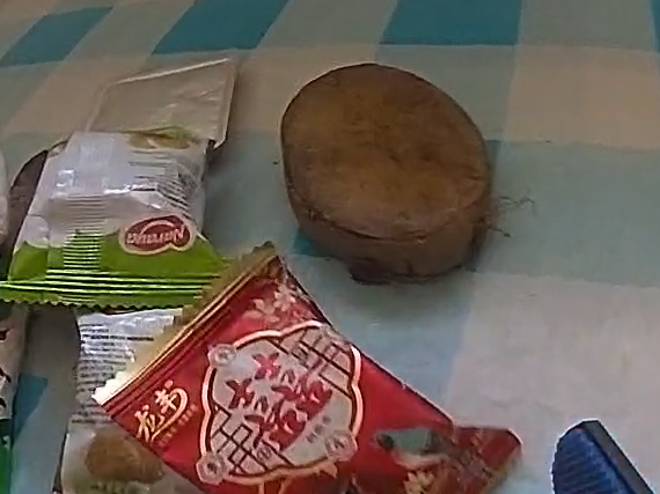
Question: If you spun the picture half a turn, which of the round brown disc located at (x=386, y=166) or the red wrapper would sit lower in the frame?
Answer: the round brown disc

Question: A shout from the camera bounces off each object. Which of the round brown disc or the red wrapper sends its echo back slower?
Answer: the round brown disc

